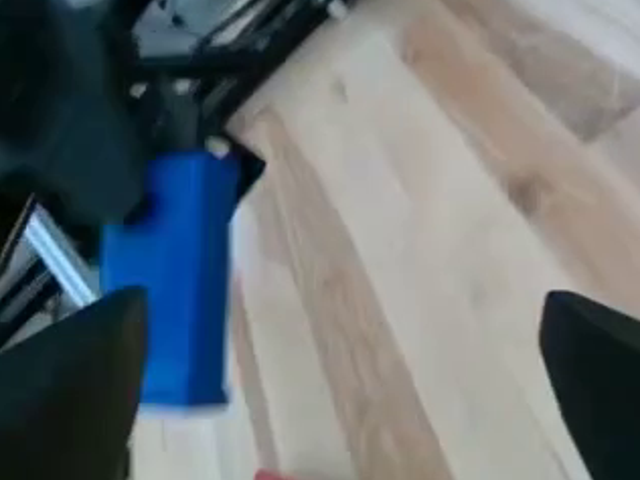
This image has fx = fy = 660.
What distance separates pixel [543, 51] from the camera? 0.37m
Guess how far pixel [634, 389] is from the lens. 0.09m
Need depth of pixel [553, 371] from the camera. 0.11m
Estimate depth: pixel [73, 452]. 0.08m
